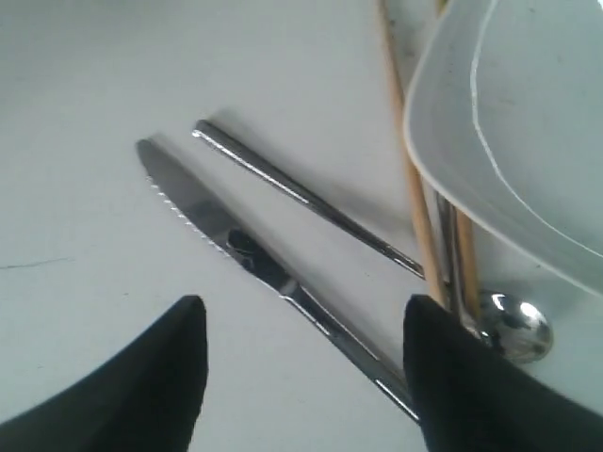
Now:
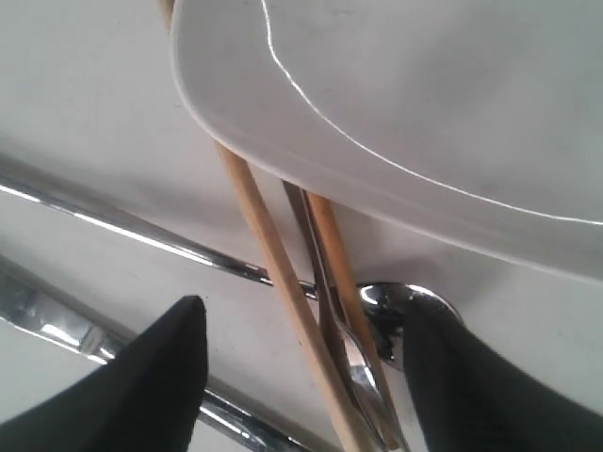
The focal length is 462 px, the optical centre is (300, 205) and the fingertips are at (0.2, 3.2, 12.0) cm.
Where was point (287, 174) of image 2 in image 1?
[459, 202]
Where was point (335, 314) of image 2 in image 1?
[462, 309]
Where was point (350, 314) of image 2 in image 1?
[472, 310]
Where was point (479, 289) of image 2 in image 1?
[563, 310]
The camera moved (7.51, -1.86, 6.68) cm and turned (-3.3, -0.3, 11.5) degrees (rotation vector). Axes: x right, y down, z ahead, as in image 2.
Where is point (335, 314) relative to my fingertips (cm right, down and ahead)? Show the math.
In image 1: (462, 309)
Lens distortion: small
With the camera's turn undone = (462, 309) rotated by (3.3, 0.3, -11.5) degrees = (478, 248)
Parallax in x = 478 − 335 = 143 px
Pixels from centre = 478 − 300 = 178 px
Depth = (focal length × move right − pixels from centre × move ahead) ÷ parallax = (462 × 7.51 − 178 × 6.68) ÷ 143 = (3469.62 − 1189.04) ÷ 143 = 2280.58 ÷ 143 = 15.9 cm
Right of the camera = (x − centre x) × depth ÷ focal length = (335 − 300) × 15.9 ÷ 462 = 1.2 cm
Down from the camera = (y − centre y) × depth ÷ focal length = (314 − 205) × 15.9 ÷ 462 = 3.8 cm
From the fingertips = (right, down, depth) − fingertips = (1.2, 3.8, 15.9) − (0.2, 3.2, 12.0) = (1.0, 0.6, 3.9) cm
Is that point where the fingertips would close? no
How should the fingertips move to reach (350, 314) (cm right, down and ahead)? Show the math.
In image 1: (472, 310)
Lens distortion: small
With the camera's turn undone = (472, 310) rotated by (3.3, 0.3, -11.5) degrees = (488, 247)
Parallax in x = 488 − 350 = 138 px
Pixels from centre = 488 − 300 = 188 px
Depth = (focal length × move right − pixels from centre × move ahead) ÷ parallax = (462 × 7.51 − 188 × 6.68) ÷ 138 = (3469.62 − 1255.84) ÷ 138 = 2213.78 ÷ 138 = 16.0 cm
Right of the camera = (x − centre x) × depth ÷ focal length = (350 − 300) × 16.0 ÷ 462 = 1.7 cm
Down from the camera = (y − centre y) × depth ÷ focal length = (314 − 205) × 16.0 ÷ 462 = 3.8 cm
From the fingertips = (right, down, depth) − fingertips = (1.7, 3.8, 16.0) − (0.2, 3.2, 12.0) = (1.5, 0.6, 4.0) cm
Is that point where the fingertips would close? no
